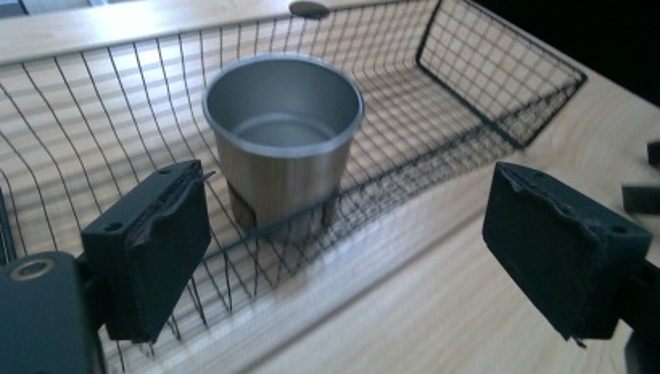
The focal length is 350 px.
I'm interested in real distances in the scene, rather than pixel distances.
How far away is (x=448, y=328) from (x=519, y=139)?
0.198 m

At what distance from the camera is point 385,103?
1.059 feet

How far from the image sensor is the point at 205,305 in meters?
0.190

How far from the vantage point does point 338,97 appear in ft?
0.648

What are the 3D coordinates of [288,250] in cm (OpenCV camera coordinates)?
(-2.6, 4.0, 21.9)

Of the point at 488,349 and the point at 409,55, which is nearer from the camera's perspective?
the point at 488,349

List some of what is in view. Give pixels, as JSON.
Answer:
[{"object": "round brushed-steel cup", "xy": [282, 144]}]

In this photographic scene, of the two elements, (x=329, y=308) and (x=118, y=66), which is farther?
(x=118, y=66)

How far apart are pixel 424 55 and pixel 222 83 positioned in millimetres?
272

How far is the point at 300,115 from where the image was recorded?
21.3 centimetres

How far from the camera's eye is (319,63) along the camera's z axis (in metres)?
0.195

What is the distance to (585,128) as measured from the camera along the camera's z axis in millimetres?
351

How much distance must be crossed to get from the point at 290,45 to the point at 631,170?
345 mm

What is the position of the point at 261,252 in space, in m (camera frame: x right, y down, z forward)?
(-0.042, 0.040, 0.214)

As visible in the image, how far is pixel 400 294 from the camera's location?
212 mm

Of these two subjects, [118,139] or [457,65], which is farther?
[457,65]

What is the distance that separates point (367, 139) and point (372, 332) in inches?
6.04

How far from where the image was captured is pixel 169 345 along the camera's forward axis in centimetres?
17.6
